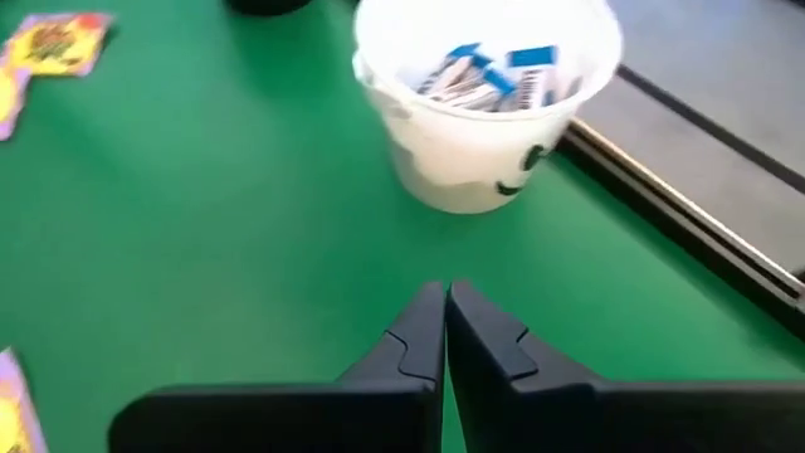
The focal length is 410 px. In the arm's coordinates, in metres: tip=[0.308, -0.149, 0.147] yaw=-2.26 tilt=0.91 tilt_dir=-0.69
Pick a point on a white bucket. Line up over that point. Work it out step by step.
White bucket: pixel (468, 152)
Where the gripper would land: (424, 395)
Offset right in the picture ≈ 0.023 m
Offset up in the picture ≈ 0.111 m
Picture right, in the arm's axes = (cos(yaw), sin(yaw)) = (cos(-2.26), sin(-2.26)) = (-0.636, -0.772)
Picture up, in the arm's axes = (-sin(yaw), cos(yaw)) = (0.772, -0.636)
Move = offset right * picture right + offset up * picture up = 0.023 * (-0.636, -0.772) + 0.111 * (0.772, -0.636) = (0.071, -0.088) m
Goal = tip + move = (0.308, -0.149) + (0.071, -0.088) = (0.379, -0.237) m
Length of the move = sqrt(0.071^2 + (-0.088)^2) = 0.113 m
Lined up before moving (within 0.02 m)? 0.113 >= 0.02, so no
